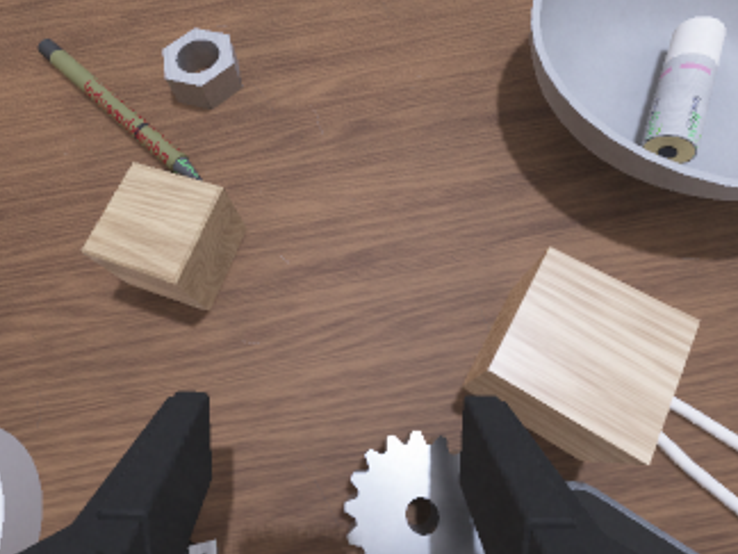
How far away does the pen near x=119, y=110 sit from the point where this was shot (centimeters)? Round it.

approx. 20 centimeters

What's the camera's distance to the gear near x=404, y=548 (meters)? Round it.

approx. 0.14 meters

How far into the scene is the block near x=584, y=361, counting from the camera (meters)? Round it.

approx. 0.14 meters

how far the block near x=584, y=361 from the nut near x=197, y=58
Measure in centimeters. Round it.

approx. 21 centimeters

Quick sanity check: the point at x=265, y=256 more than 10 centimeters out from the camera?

yes

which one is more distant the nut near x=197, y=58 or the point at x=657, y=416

the nut near x=197, y=58

